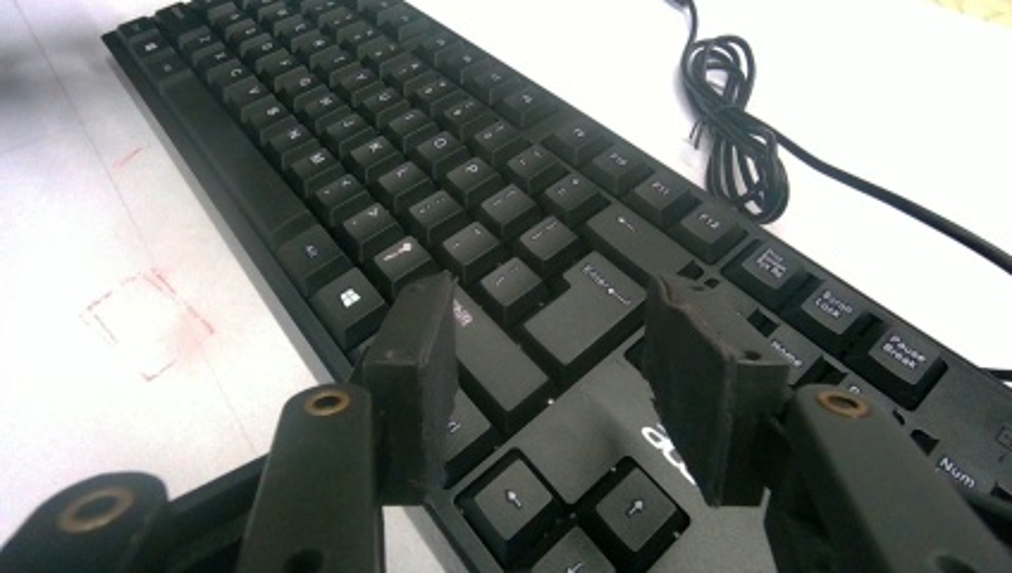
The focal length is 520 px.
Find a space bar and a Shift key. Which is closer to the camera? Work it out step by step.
Space bar: at (280, 216), depth ≈ 17.1 cm
Shift key: at (578, 328), depth ≈ 14.0 cm
Comparison: 14.0 < 17.1
Closer to the camera: Shift key
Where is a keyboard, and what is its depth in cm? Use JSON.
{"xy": [392, 163], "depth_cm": 18.3}
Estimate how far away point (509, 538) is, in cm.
11.1
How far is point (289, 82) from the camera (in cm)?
21.5
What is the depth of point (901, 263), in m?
0.177
